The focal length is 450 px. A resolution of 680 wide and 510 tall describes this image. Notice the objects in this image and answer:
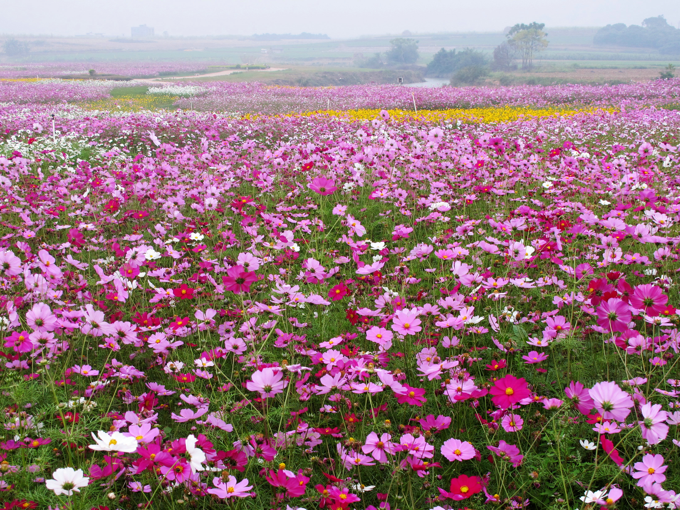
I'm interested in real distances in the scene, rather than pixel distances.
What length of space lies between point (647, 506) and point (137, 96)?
25.0 m

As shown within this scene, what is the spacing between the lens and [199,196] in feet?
12.9

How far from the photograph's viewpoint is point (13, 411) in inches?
56.2

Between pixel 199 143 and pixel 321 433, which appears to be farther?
pixel 199 143

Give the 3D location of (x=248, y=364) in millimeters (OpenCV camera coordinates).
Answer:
(-327, 394, 1626)

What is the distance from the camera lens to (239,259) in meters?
1.82

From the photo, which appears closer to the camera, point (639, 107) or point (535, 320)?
point (535, 320)

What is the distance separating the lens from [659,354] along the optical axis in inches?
65.5

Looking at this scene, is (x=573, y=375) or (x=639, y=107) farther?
(x=639, y=107)

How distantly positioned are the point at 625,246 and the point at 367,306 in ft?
6.10

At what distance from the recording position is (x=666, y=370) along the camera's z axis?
1667 millimetres

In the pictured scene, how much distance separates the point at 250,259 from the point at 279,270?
78cm

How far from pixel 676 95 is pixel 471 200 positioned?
60.6 ft

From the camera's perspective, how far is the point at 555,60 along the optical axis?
7218cm

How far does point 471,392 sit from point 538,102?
61.0 ft

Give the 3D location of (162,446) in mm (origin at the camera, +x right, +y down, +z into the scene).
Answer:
(-485, 524, 1245)

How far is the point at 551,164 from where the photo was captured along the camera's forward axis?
497 centimetres

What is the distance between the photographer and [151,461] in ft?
3.58

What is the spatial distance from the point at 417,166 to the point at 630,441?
3.28m

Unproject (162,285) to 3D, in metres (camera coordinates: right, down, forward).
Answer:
(-1.07, 0.19, 2.74)

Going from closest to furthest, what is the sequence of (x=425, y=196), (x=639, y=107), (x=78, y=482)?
1. (x=78, y=482)
2. (x=425, y=196)
3. (x=639, y=107)

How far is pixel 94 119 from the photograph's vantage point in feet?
33.1

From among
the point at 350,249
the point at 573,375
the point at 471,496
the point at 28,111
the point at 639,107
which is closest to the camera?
the point at 471,496
